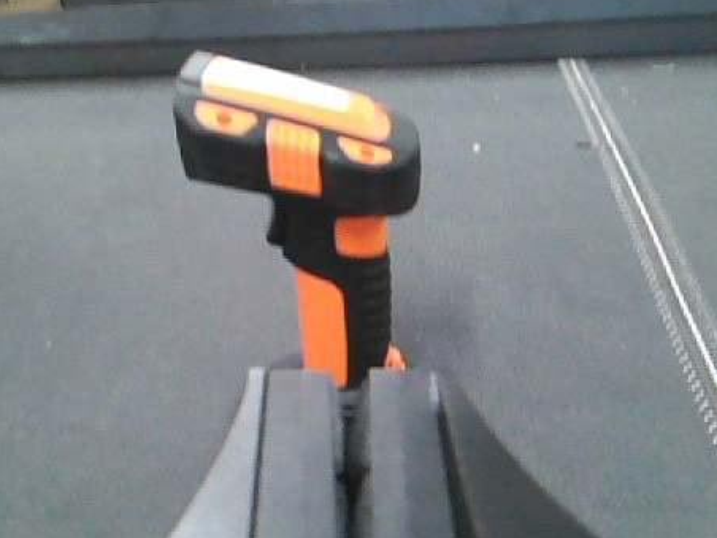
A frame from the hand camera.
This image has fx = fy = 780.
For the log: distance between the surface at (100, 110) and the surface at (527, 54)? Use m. about 0.459 m
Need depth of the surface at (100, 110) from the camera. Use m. about 0.812 m
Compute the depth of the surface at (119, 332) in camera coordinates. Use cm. about 49.2 cm
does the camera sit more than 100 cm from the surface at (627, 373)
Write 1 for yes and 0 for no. 0
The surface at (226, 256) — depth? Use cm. about 55.7 cm
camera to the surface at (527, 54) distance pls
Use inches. about 33.1 in
